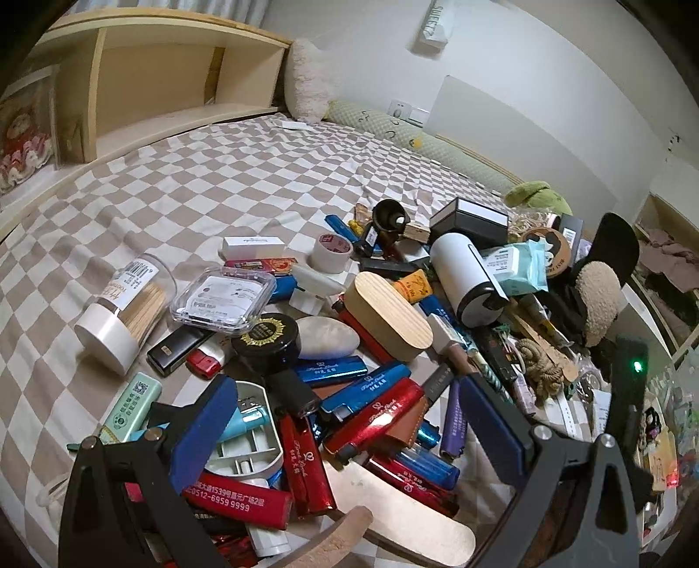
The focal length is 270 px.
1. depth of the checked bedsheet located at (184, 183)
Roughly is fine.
0.31 m
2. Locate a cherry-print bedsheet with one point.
This image doesn't seem to have a cherry-print bedsheet in it.
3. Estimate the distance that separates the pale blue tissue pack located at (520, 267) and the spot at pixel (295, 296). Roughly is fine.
0.29 m
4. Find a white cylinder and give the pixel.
(468, 279)
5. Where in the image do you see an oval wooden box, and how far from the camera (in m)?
(389, 315), 0.23 m
